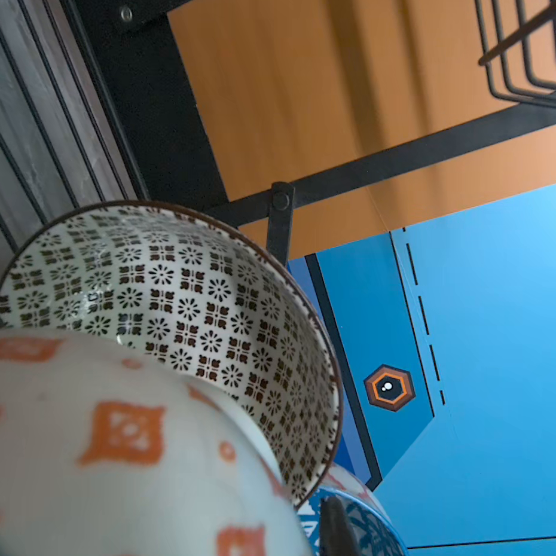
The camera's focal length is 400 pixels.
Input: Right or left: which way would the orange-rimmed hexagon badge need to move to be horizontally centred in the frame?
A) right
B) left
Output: B)
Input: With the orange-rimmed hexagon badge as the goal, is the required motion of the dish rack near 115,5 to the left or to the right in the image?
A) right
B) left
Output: A)
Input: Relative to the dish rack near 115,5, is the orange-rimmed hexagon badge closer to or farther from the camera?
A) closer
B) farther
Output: B)
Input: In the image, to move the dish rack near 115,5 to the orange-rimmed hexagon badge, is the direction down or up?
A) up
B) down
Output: B)
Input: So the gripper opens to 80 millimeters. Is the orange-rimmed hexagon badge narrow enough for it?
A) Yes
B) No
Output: A)
